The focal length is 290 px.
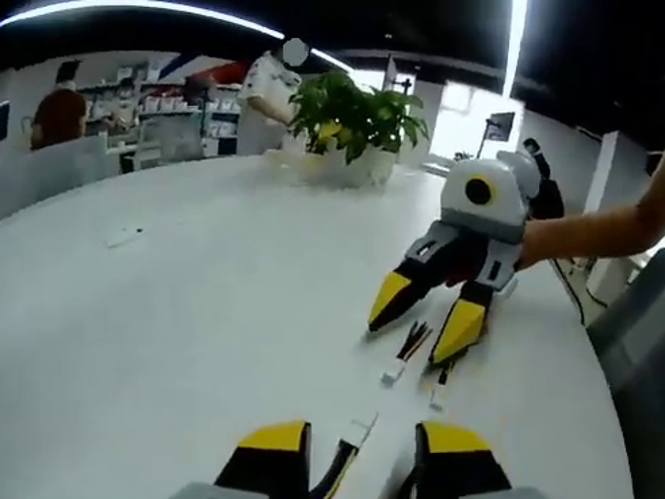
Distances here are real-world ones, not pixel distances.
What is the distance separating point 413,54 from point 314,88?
522.7 centimetres

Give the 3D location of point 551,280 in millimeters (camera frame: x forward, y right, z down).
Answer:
(396, 387, 41)

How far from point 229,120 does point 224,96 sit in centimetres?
54.0

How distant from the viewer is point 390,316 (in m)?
0.212

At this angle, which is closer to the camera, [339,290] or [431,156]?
[339,290]

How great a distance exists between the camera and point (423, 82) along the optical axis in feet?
16.152

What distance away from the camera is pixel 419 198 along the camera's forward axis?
2.608 ft

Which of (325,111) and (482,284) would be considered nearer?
(482,284)

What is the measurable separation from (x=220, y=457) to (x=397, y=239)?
0.380 m

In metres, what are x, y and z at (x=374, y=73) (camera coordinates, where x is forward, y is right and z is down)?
(5.215, 0.754, -3.773)

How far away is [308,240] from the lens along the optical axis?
37.3 centimetres

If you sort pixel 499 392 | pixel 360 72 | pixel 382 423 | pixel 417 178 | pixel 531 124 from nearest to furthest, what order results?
pixel 382 423
pixel 499 392
pixel 417 178
pixel 531 124
pixel 360 72

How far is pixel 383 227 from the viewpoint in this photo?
476 millimetres

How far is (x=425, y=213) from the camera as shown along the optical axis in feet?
2.072

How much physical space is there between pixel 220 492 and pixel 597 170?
241.87 inches

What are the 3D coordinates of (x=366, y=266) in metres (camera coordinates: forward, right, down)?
(0.325, 0.039, 0.019)

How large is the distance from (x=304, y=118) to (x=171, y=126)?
2.237 m

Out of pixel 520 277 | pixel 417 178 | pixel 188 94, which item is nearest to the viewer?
pixel 520 277

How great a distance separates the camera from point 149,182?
0.636 meters

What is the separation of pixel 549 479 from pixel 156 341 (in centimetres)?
27.9

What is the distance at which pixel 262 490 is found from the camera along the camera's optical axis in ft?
0.188

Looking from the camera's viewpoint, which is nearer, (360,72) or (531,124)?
(531,124)

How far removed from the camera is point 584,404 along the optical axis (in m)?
0.142
